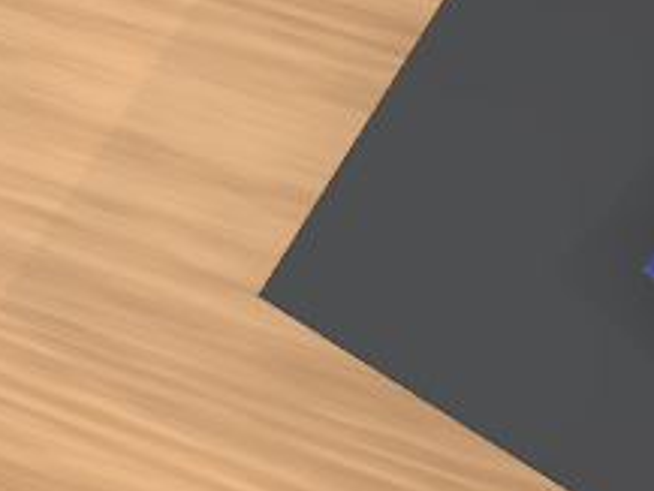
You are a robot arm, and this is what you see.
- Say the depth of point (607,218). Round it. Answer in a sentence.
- In this image, the depth of point (607,218) is roughly 0.19 m.
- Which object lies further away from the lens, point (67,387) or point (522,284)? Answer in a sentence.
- Of point (67,387) and point (522,284), the more remote from the camera is point (67,387).
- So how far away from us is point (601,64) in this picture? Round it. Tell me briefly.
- Along the camera's viewing axis, point (601,64) is 0.20 m out.
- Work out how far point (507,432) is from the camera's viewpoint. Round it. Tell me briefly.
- The photo places point (507,432) at a depth of 0.19 m.
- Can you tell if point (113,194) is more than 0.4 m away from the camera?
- No.
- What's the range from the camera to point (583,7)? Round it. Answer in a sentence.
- Seen from the camera, point (583,7) lies at a depth of 0.20 m.
